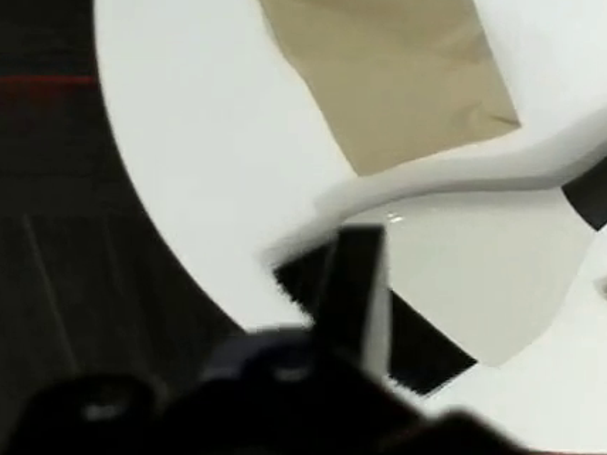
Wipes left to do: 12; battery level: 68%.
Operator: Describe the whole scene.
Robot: A white table with a curved edge stands over a dark floor. On it are a piece of brown paper or cloth and a glossy white object with black parts. Dark, blurry gripper parts reach in from the bottom of the view.
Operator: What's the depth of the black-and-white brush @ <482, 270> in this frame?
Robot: Depth: 62.1 cm.
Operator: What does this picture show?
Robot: It shows a robot gripper's close view of a white and black object and a flat brown piece of material on a white table.
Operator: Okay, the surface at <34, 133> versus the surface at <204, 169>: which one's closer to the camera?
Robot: Looks like the surface at <204, 169>.
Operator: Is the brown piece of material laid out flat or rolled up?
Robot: Laid out flat
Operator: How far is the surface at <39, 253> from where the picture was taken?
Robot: Roughly 174.9 cm from the viewpoint.
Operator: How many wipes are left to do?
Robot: There are 12 wipes left to do.
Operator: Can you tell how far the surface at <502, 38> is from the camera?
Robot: 54.7 cm from the camera.
